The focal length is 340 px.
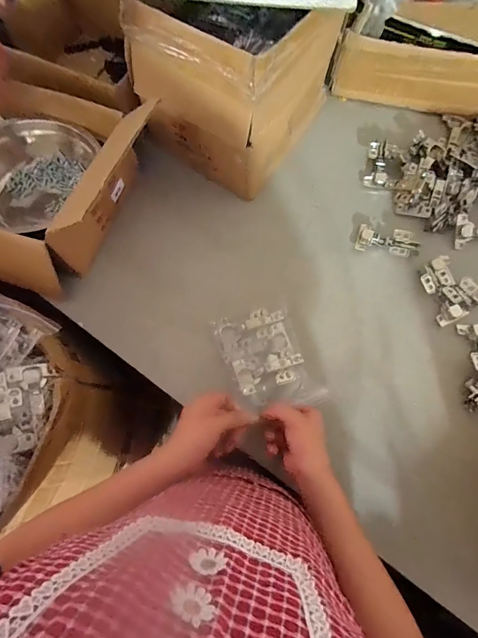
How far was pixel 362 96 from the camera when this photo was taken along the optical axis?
72.9cm

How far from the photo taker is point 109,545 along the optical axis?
245 millimetres

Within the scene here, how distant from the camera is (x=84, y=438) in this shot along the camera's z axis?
0.533m

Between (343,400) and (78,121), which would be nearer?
(343,400)

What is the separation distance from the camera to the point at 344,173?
0.662 meters

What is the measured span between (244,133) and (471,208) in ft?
1.452

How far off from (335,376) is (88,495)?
1.235 ft

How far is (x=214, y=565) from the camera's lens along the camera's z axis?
0.792 feet

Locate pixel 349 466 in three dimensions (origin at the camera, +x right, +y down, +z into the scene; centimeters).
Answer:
(16.2, 21.7, 49.1)

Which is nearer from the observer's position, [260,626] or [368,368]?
[260,626]

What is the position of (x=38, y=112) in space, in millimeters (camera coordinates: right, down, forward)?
(-369, -379, 628)

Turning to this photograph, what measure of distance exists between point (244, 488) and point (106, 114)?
755 millimetres

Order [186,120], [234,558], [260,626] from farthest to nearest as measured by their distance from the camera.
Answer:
1. [186,120]
2. [234,558]
3. [260,626]

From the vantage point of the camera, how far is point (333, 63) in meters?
0.694

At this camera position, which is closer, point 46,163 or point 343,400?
point 343,400

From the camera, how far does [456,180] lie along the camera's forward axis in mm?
593

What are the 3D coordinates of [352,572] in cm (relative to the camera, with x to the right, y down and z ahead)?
(11.8, 26.3, 34.5)

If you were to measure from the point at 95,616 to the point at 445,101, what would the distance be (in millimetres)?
923

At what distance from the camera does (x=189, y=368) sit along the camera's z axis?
53.8 centimetres

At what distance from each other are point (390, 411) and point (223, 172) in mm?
491

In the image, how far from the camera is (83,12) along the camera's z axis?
2.559 ft

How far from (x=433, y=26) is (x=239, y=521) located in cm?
81.2

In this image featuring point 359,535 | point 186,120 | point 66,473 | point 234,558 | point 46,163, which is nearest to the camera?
point 234,558
